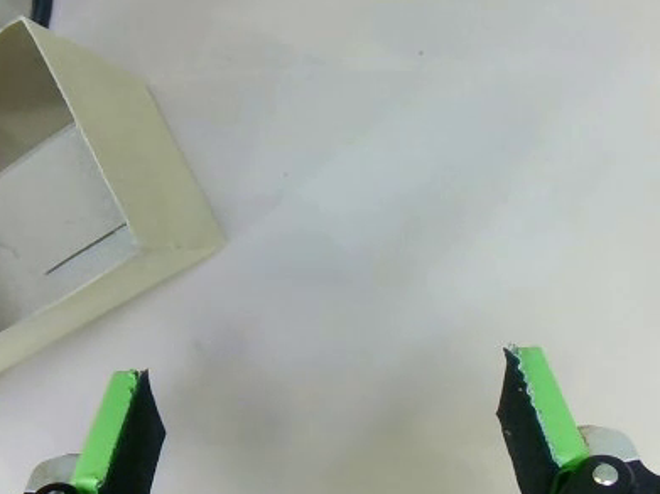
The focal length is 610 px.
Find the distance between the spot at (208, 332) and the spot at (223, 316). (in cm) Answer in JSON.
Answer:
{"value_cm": 1}
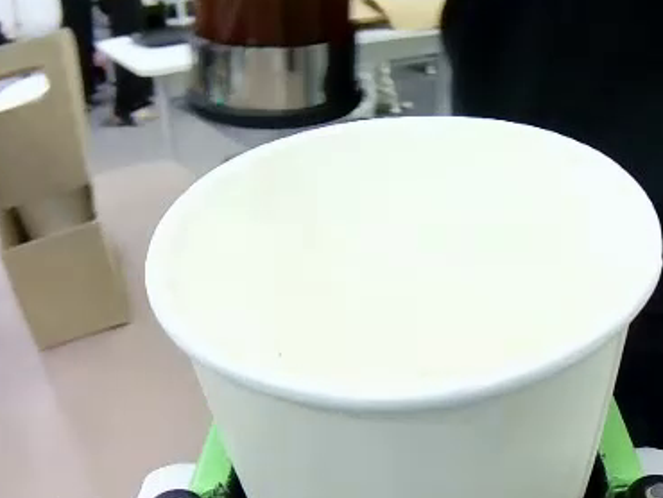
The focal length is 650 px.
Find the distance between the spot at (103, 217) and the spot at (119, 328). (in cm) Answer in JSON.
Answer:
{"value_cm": 23}
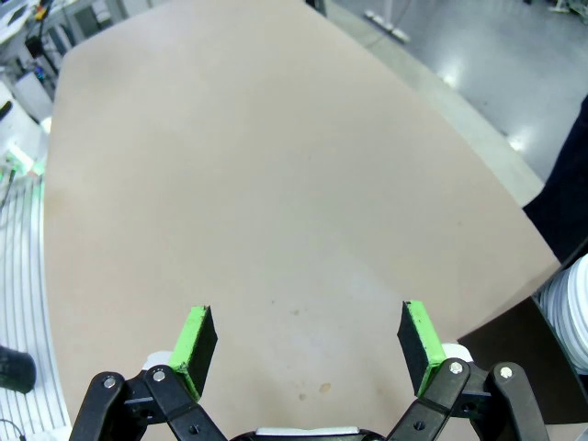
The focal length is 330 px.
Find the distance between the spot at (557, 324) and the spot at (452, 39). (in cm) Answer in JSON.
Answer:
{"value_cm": 266}
